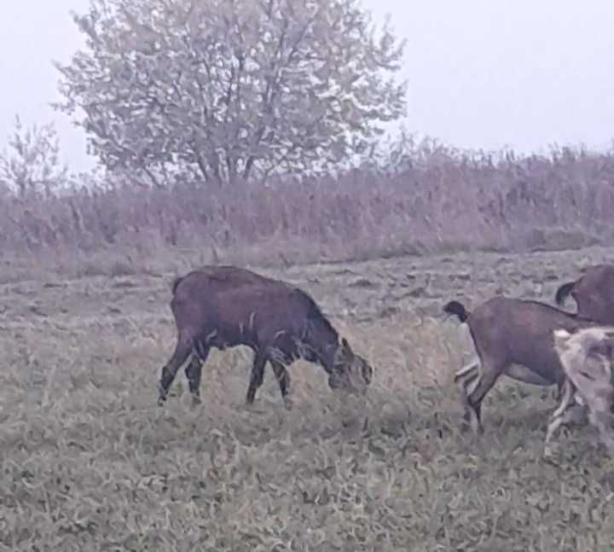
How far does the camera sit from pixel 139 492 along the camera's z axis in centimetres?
1284

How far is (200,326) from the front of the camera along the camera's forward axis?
56.2 ft

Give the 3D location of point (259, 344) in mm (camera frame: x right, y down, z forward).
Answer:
(-326, 471, 17057)

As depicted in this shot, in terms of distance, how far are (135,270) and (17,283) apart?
61.0 inches

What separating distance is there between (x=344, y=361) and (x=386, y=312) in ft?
22.2

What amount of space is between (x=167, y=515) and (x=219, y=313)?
5.09m

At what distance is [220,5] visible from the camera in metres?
51.3

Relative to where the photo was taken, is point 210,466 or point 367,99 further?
point 367,99

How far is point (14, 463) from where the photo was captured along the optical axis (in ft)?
44.9

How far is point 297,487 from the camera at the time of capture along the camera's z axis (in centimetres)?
1283

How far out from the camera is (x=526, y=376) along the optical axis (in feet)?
49.3

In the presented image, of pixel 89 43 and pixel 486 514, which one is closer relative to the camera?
pixel 486 514

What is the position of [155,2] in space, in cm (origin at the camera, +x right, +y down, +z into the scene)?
(-321, -581, 5251)

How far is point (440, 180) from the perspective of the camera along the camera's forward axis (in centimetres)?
3809

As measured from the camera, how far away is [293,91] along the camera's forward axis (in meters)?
51.3

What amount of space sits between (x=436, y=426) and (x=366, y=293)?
1148 centimetres

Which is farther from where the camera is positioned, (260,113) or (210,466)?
(260,113)

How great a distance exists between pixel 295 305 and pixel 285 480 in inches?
174

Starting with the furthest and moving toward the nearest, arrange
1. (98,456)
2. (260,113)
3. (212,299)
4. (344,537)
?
1. (260,113)
2. (212,299)
3. (98,456)
4. (344,537)

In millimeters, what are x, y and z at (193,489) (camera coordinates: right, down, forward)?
(-595, 1115, 12931)

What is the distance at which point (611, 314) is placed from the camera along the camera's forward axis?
1687cm

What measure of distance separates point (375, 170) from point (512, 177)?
533 centimetres

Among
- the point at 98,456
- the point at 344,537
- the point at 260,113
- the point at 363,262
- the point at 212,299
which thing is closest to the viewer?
the point at 344,537
